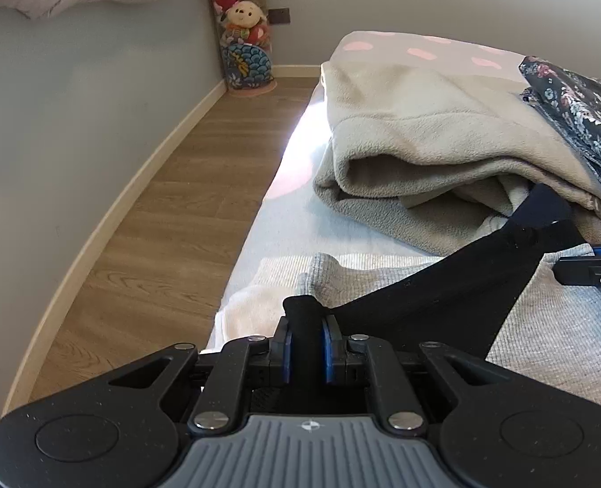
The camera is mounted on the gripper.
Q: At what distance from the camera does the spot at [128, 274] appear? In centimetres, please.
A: 89.6 centimetres
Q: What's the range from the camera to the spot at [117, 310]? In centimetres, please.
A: 81.7 centimetres
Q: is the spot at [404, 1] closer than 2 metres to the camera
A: yes
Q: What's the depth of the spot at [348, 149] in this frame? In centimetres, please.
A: 22.9 centimetres
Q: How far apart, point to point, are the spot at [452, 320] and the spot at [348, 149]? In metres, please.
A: 0.140 metres
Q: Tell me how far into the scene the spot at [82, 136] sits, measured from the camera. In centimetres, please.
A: 80.3 centimetres
